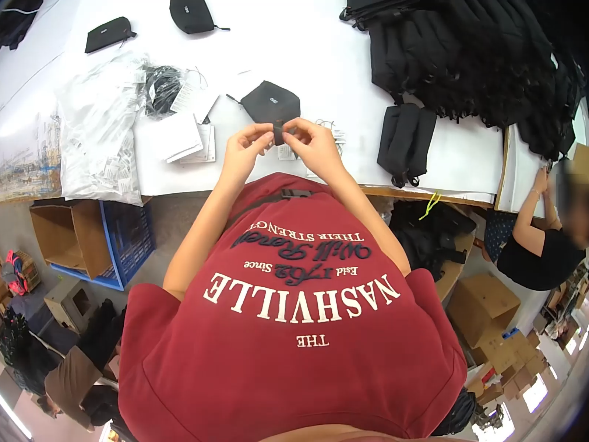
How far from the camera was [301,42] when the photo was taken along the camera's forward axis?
0.433 m

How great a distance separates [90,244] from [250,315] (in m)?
1.159

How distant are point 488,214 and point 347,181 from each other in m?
1.062

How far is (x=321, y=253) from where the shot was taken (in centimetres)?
23.6

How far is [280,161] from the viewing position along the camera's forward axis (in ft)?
1.765

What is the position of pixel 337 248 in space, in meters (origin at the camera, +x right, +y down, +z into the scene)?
(0.046, 0.029, 0.238)

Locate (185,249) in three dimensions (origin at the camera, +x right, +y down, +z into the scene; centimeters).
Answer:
(-17.7, 4.6, 34.0)

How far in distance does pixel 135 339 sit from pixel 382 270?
27.0 centimetres

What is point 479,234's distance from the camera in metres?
0.895

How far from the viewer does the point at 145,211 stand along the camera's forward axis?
1.337 meters

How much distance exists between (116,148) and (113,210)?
0.707 m

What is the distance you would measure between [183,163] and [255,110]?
238 mm

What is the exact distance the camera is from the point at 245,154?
334 millimetres

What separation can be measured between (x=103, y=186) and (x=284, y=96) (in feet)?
1.721

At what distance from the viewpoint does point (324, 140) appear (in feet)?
1.092

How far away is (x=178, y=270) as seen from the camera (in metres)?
0.340

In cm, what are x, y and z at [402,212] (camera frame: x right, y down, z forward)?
(50.4, -4.0, 97.5)

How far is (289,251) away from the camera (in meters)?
0.230
